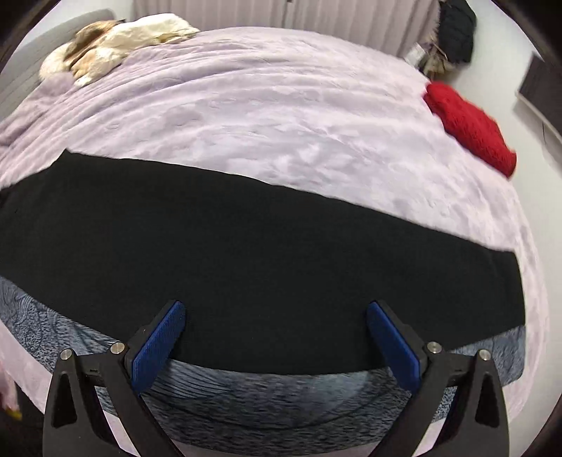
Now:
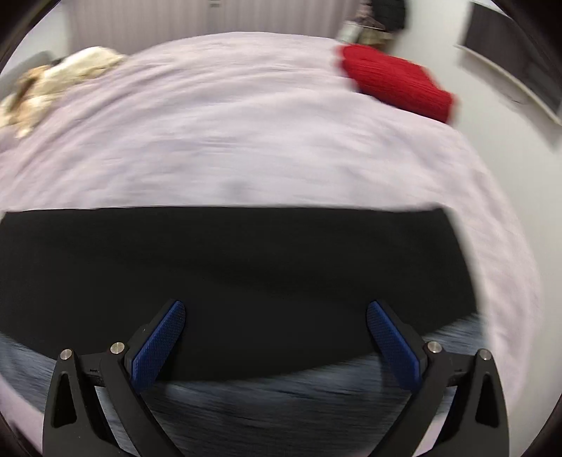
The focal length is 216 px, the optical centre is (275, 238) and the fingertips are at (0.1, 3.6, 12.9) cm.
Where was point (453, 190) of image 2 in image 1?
[510, 238]
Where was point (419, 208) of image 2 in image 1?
[503, 249]
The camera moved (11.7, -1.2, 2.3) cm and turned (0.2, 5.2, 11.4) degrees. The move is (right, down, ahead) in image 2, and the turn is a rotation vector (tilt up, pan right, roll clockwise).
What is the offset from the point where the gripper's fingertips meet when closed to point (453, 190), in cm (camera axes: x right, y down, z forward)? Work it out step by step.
In image 1: (510, 238)
Lens distortion: too large to triangulate
Depth by eye ≈ 16.9 cm
Right of the camera ≈ 19.3 cm
Down from the camera ≈ -5.2 cm
From the fingertips = (right, down, depth) - fingertips = (19.3, -5.2, 16.9) - (0.1, 3.6, 12.9) = (19.2, -8.8, 4.0) cm
Between the fingers? no
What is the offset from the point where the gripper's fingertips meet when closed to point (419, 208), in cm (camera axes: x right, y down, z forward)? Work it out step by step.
In image 1: (503, 249)
Lens distortion: too large to triangulate
Depth by eye ≈ 15.3 cm
Right of the camera ≈ 12.3 cm
Down from the camera ≈ -2.5 cm
From the fingertips = (right, down, depth) - fingertips = (12.3, -2.5, 15.3) - (0.1, 3.6, 12.9) = (12.2, -6.1, 2.4) cm
Between the fingers? no
